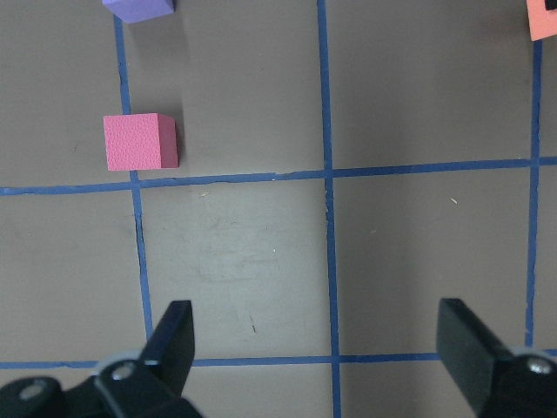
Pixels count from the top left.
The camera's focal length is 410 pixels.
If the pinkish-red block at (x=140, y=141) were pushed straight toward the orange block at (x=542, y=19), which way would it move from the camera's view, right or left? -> right
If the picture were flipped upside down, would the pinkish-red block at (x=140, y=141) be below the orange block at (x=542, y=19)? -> no
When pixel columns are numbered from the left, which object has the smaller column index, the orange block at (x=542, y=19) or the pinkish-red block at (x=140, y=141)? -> the pinkish-red block
